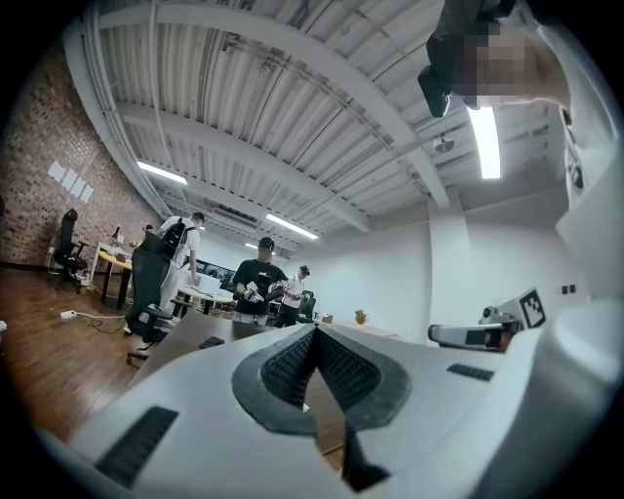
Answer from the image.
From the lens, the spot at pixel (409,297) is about 2.04 m away.
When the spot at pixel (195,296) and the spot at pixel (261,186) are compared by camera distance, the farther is the spot at pixel (261,186).
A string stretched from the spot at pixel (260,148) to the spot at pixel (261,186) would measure 0.96 m.
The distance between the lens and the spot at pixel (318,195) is 2.40 m.
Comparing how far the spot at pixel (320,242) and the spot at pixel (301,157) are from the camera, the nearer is the spot at pixel (301,157).
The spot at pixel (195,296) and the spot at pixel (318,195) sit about 2.38 m from each other.
